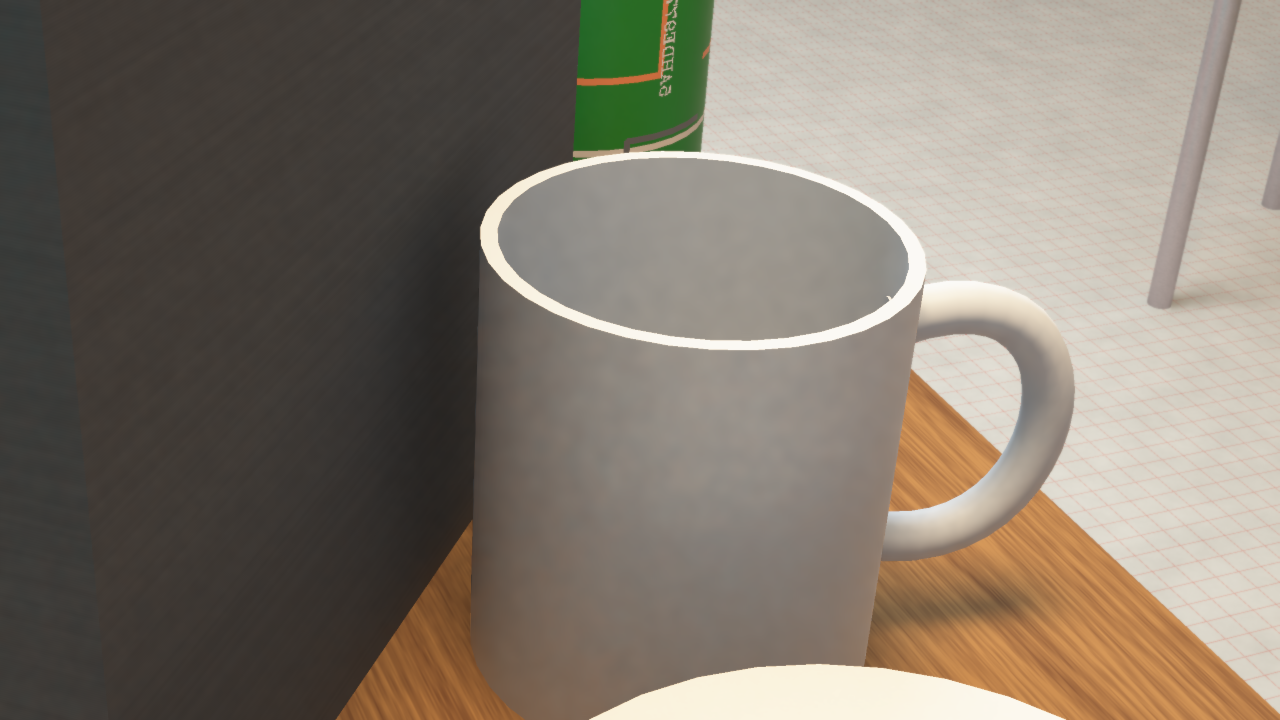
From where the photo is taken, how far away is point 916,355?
2.062 m

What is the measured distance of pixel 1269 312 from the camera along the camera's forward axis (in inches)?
87.00

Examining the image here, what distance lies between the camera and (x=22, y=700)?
25.9cm

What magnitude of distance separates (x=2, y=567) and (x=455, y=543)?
15.3cm

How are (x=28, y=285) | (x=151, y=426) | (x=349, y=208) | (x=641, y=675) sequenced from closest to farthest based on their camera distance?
(x=28, y=285)
(x=151, y=426)
(x=349, y=208)
(x=641, y=675)

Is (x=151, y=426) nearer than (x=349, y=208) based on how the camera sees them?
Yes

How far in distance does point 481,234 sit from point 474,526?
0.191ft

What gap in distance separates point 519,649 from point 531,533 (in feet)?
0.087

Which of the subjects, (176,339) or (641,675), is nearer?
(176,339)

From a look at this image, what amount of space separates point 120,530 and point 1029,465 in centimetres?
18.4

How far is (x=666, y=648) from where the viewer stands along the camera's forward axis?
325mm

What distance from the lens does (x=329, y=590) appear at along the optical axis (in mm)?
327

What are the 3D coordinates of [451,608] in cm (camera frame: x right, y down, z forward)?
(-3.8, 5.0, 37.5)

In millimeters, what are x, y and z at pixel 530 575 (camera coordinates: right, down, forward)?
(-19, 38, 331)

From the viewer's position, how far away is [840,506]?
0.322 meters

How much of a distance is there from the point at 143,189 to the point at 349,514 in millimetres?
106

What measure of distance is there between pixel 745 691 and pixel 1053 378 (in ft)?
0.339

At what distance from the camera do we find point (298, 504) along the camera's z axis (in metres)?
0.306

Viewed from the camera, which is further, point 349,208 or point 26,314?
point 349,208

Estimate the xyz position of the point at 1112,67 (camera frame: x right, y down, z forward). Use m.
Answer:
(0.732, -0.453, 2.909)

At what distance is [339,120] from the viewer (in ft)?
0.955

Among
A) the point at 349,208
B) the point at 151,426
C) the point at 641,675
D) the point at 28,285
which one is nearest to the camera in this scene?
the point at 28,285

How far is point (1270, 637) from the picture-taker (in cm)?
165.5
